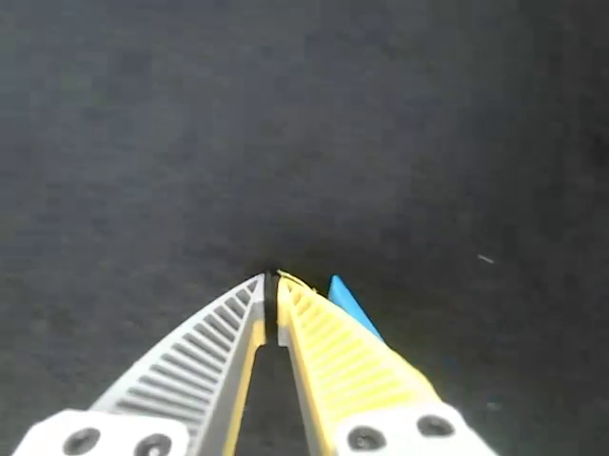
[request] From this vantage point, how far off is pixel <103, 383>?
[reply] 15.1 centimetres
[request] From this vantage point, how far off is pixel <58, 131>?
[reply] 11.7 centimetres
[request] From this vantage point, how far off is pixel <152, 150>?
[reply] 11.8 centimetres
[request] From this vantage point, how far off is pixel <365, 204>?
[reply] 12.2 centimetres
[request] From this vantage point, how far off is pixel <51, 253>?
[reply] 13.2 centimetres
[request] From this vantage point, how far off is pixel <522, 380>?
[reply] 14.3 centimetres
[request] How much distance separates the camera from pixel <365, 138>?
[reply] 11.4 centimetres
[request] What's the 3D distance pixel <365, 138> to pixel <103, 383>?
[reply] 12.1 centimetres
